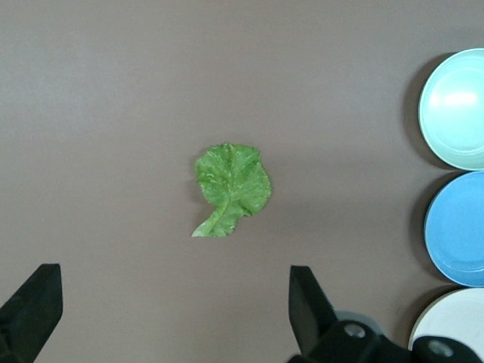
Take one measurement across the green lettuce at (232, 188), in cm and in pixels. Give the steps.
True size ≈ 14.1 cm
Endpoints: (231, 231), (234, 144)
Apparent size = √((234 - 231)² + (231 - 144)²) = 87 px
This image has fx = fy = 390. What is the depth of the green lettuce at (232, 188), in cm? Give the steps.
Distance from the camera = focal length · true size / apparent size = 390 · 14.1 / 87 = 63.2 cm
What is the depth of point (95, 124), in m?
0.62
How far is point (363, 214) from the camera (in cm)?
64.8
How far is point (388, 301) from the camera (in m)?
0.66
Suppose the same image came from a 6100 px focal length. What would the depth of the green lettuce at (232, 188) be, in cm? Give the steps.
Distance from the camera = focal length · true size / apparent size = 6100 · 14.1 / 87 = 988.6 cm
